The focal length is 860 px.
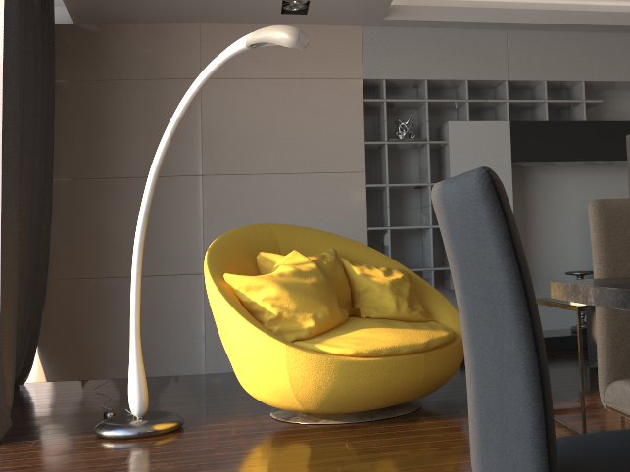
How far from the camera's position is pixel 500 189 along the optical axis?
119cm

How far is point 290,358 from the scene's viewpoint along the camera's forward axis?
400cm

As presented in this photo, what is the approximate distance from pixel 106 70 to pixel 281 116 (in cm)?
126

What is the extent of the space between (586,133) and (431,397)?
2825 mm

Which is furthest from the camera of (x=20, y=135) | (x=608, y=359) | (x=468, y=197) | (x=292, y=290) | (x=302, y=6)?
(x=302, y=6)

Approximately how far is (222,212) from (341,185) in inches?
33.8

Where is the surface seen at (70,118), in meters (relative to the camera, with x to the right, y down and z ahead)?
(-1.69, -0.83, 6.43)

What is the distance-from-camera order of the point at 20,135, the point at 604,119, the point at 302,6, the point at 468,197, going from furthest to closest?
the point at 604,119 > the point at 302,6 > the point at 20,135 > the point at 468,197

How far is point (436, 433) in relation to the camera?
3.91 metres

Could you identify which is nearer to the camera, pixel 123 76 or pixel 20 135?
pixel 20 135

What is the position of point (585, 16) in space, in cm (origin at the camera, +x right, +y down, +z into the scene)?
(206, -169, 633)

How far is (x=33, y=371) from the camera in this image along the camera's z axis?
6.43 m

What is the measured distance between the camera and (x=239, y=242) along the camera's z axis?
4793 mm

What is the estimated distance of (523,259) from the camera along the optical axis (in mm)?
1187

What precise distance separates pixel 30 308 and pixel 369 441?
292cm

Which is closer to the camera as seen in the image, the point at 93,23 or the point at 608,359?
the point at 608,359

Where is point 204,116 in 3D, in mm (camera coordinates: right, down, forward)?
(-775, -860, 6340)

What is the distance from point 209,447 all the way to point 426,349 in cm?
111

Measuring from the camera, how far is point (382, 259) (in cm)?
529

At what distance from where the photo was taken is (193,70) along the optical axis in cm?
635

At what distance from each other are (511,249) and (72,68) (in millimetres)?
5730

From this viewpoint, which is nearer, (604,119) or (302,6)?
(302,6)

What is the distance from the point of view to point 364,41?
6.43 metres
